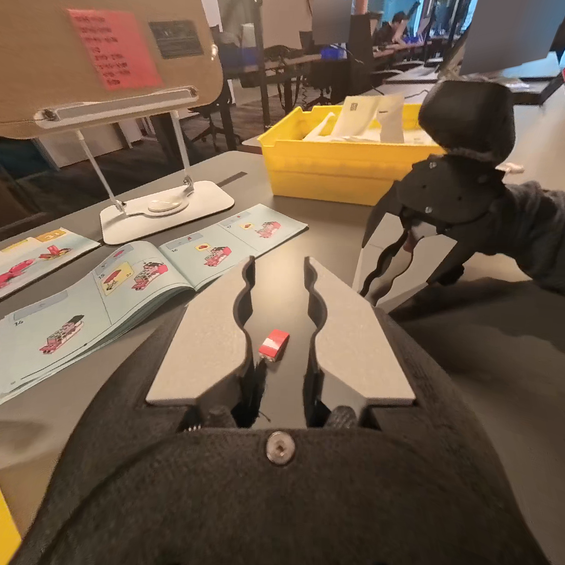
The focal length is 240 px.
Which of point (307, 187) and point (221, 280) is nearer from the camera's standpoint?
point (221, 280)

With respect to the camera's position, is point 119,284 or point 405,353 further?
point 119,284

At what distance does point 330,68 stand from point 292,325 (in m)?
3.38

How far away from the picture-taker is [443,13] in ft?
13.65

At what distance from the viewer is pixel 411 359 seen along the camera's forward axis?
74mm

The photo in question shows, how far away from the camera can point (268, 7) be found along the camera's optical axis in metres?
4.62

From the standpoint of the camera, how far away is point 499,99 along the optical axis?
5.11 inches

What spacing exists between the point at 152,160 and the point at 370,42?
2530 millimetres

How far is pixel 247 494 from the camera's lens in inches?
1.71

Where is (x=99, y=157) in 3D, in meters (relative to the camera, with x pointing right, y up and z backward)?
(-2.400, 1.637, -3.197)

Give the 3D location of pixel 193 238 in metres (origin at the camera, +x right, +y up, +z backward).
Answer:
(-0.138, 0.067, -0.376)

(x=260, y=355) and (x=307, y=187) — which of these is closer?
(x=260, y=355)

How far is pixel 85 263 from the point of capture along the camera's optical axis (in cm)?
34.9

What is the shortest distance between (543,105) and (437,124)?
1098 millimetres

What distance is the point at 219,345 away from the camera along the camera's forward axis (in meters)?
0.08

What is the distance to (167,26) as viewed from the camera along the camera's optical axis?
351 millimetres

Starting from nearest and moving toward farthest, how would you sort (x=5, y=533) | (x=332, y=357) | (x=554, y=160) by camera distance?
(x=332, y=357)
(x=5, y=533)
(x=554, y=160)

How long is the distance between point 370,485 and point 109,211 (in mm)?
571

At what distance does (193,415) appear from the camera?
61 mm

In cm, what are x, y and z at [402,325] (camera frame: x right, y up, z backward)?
(11.9, -4.3, -24.0)

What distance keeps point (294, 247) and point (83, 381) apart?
0.27m

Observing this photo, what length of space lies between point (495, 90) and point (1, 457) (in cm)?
39.9

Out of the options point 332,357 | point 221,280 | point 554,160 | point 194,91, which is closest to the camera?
point 332,357
